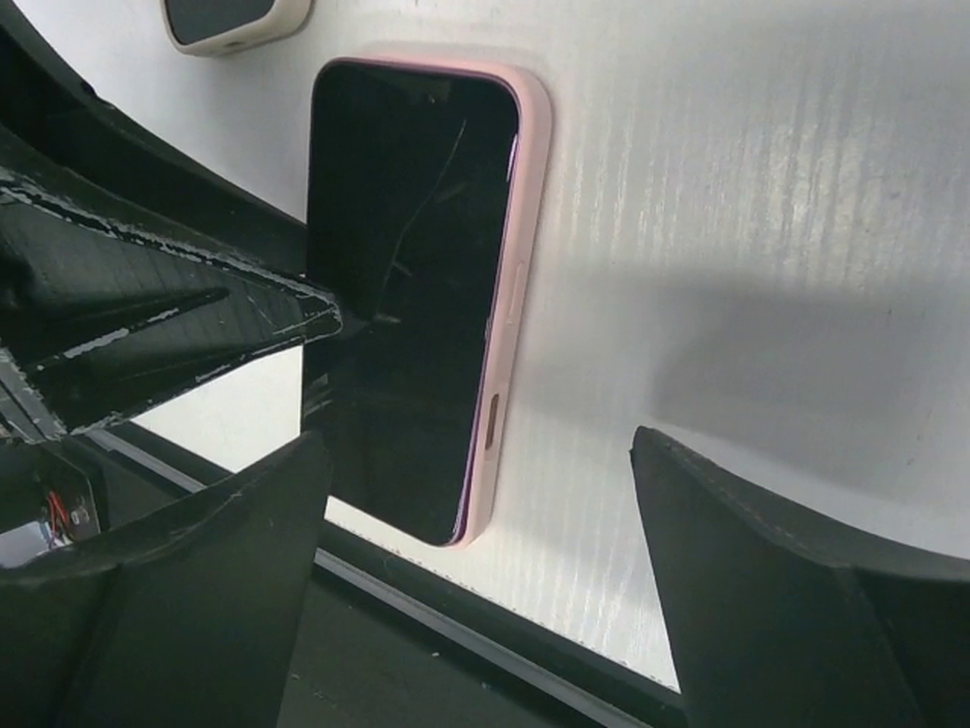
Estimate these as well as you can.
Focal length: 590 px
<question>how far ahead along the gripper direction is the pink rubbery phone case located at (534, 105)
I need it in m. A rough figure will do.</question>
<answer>The forward offset of the pink rubbery phone case located at (534, 105) from the gripper's fingertips along the approach axis is 0.06 m.</answer>
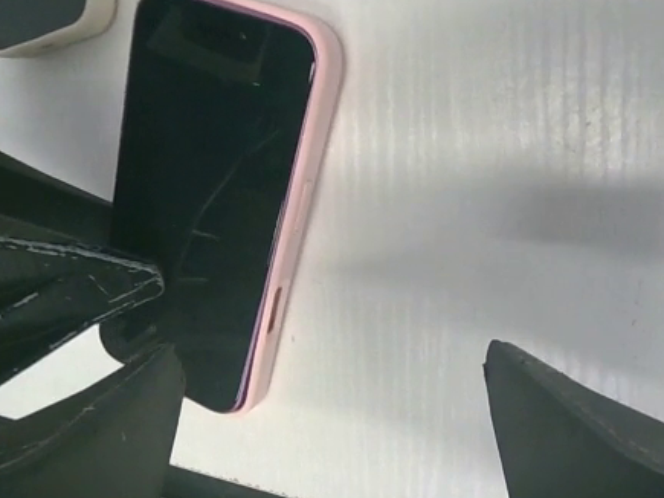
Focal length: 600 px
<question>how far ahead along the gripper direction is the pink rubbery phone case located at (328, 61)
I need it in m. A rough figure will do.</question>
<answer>The forward offset of the pink rubbery phone case from the gripper's fingertips along the approach axis is 0.08 m.</answer>
